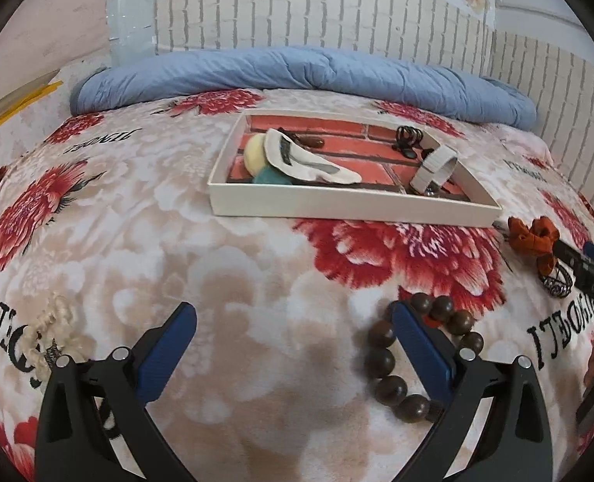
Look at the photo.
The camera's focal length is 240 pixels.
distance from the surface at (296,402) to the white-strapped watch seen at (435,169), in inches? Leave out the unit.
10.4

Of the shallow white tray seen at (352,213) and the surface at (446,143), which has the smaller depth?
shallow white tray seen at (352,213)

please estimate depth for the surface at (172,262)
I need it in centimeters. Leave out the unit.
16.9

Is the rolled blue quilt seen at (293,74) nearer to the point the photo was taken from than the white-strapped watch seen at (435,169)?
No

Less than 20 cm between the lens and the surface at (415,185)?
No

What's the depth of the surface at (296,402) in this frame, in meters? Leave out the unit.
0.112

